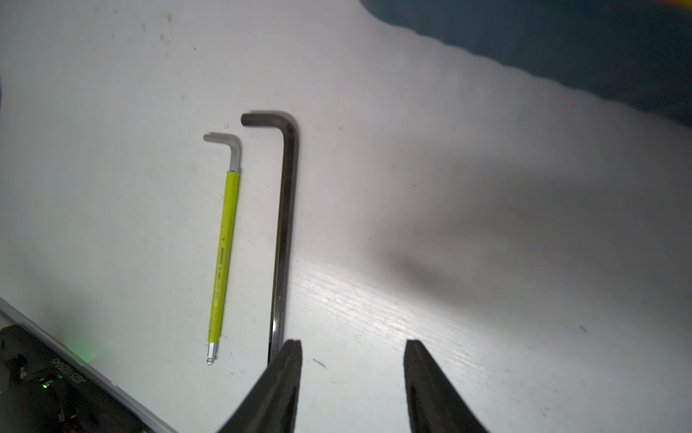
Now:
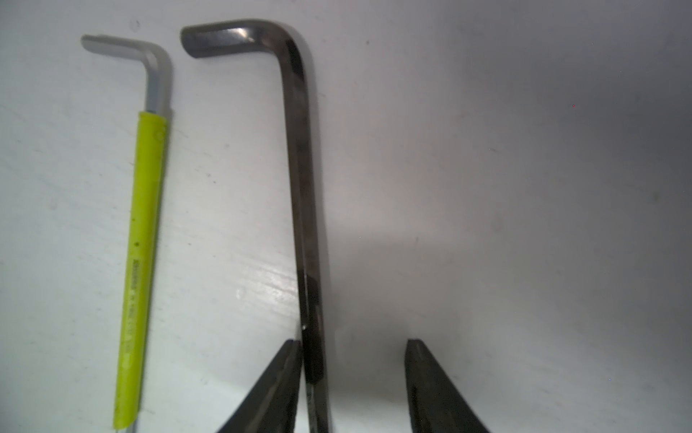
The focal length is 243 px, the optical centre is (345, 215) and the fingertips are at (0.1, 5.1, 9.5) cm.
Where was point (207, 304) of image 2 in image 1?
[256, 275]
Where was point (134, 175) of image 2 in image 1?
[223, 203]
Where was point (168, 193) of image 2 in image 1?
[238, 212]
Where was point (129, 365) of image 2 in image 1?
[217, 305]
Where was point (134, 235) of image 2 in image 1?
[222, 234]
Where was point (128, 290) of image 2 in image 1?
[218, 264]
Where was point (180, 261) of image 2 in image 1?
[243, 250]
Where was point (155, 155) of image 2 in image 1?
[233, 192]
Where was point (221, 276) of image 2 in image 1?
[263, 259]
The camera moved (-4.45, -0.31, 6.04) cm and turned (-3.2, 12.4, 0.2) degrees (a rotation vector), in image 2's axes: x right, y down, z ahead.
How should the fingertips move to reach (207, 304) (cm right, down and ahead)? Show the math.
Same point in image 1: (256, 275)
Lens distortion: small
Without the rotation = (256, 275) rotated by (3.2, -12.4, -0.2) degrees = (192, 267)
Parallax in y = 267 - 304 = -37 px
Pixels from centre = 267 - 215 = 52 px
Depth = (focal length * move down - pixels from centre * move ahead) / parallax = (243 * (-0.31) - 52 * 6.04) / (-37) = (-75.33 - 314.08) / (-37) = -389.41 / (-37) = 10.5 cm
Right of the camera ~ -6.0 cm
Down from the camera ~ 3.6 cm
Offset = (right, down, depth) - fingertips = (-6.0, 3.6, 10.5) - (0.1, 5.1, 9.5) = (-6.1, -1.5, 1.0) cm
Between the fingers? no
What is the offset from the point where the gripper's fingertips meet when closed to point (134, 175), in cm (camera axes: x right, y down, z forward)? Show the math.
Same point in image 1: (223, 203)
Lens distortion: small
Without the rotation = (223, 203) rotated by (3.2, -12.4, -0.2) degrees = (147, 187)
Parallax in x = 147 - 134 = 13 px
Pixels from centre = 147 - 345 = -198 px
Depth = (focal length * move right - pixels from centre * move ahead) / parallax = (243 * (-4.45) - (-198) * 6.04) / 13 = (-1081.35 - (-1195.92)) / 13 = 114.57 / 13 = 8.8 cm
Right of the camera = (x - centre x) * depth / focal length = (134 - 345) * 8.8 / 243 = -7.6 cm
Down from the camera = (y - centre y) * depth / focal length = (175 - 215) * 8.8 / 243 = -1.4 cm
Offset = (right, down, depth) - fingertips = (-7.6, -1.4, 8.8) - (0.1, 5.1, 9.5) = (-7.7, -6.5, -0.7) cm
Between the fingers? no
